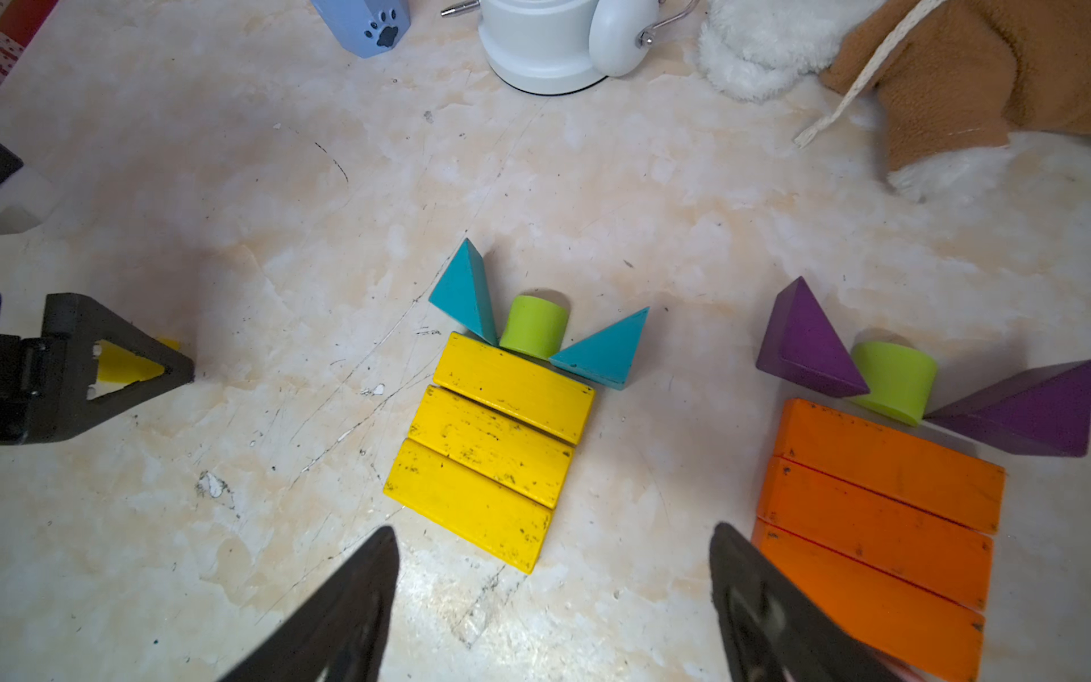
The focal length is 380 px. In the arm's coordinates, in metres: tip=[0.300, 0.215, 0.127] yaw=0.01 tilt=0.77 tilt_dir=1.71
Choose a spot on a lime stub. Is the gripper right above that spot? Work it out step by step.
Lime stub: pixel (533, 328)
Spot straight below the gripper: (576, 505)
Offset right in the image ~ -0.021 m
Offset up in the image ~ 0.088 m
Image right, in the arm's axes = (cos(yaw), sin(yaw)) = (cos(0.01), sin(0.01)) = (1.000, 0.010)
Image up, in the arm's axes = (-sin(yaw), cos(yaw)) = (-0.010, 1.000)
Move = offset right * image right + offset up * image up = -0.021 * (1.000, 0.010) + 0.088 * (-0.010, 1.000) = (-0.022, 0.088) m
Goal = tip + move = (0.300, 0.215) + (-0.022, 0.088) = (0.278, 0.303) m
Length of the move = sqrt((-0.022)**2 + 0.088**2) = 0.091 m
Lined up (within 0.02 m)? 0.091 >= 0.02, so no
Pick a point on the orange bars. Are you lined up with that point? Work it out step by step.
Orange bars: pixel (879, 508)
Spot straight below the gripper: (576, 505)
Offset right in the image ~ 0.140 m
Offset up in the image ~ 0.003 m
Image right, in the arm's axes = (cos(yaw), sin(yaw)) = (cos(0.01), sin(0.01)) = (1.000, 0.010)
Image up, in the arm's axes = (-sin(yaw), cos(yaw)) = (-0.010, 1.000)
Move = offset right * image right + offset up * image up = 0.140 * (1.000, 0.010) + 0.003 * (-0.010, 1.000) = (0.140, 0.004) m
Goal = tip + move = (0.300, 0.215) + (0.140, 0.004) = (0.440, 0.219) m
Length of the move = sqrt(0.140**2 + 0.004**2) = 0.140 m
Lined up (within 0.02 m)? 0.140 >= 0.02, so no
